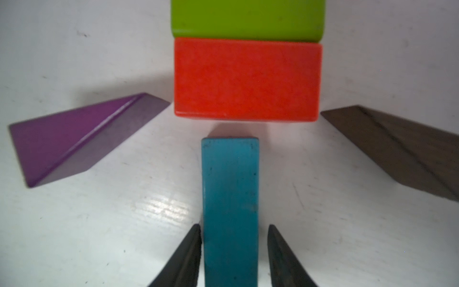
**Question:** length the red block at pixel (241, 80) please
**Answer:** 2.3 in

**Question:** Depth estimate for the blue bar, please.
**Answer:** 3.2 in

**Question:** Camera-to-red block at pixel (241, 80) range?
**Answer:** 2.6 in

